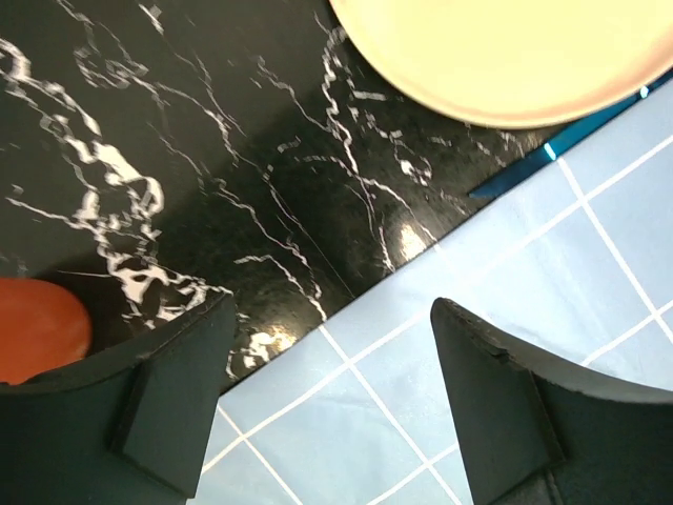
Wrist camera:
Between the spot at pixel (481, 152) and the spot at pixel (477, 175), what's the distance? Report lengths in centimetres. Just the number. 1.3
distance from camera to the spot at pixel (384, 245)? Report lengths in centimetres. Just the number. 23.8
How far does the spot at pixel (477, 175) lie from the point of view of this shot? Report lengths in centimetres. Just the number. 23.2
